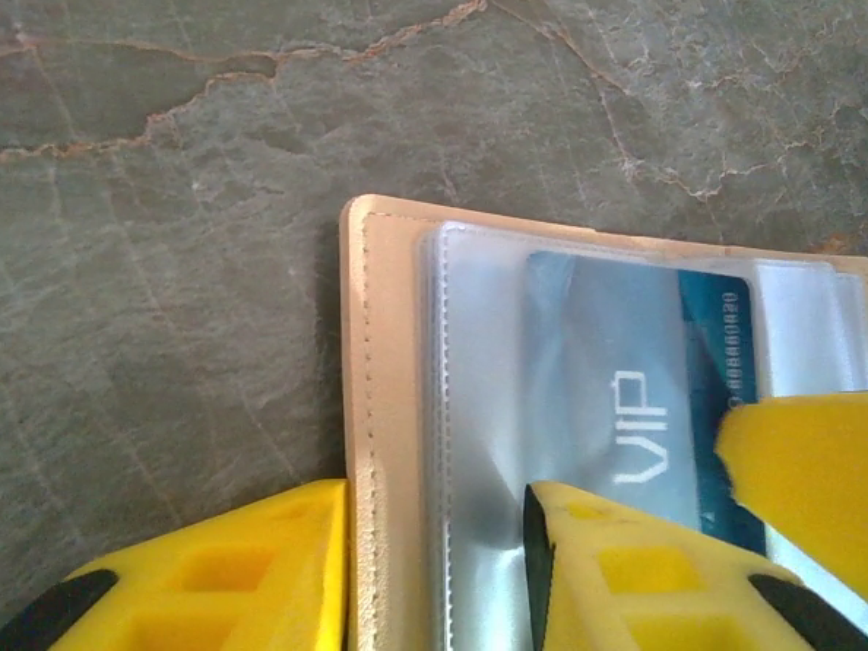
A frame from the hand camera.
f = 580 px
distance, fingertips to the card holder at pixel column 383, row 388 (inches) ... 0.9
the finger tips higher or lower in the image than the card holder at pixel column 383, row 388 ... lower
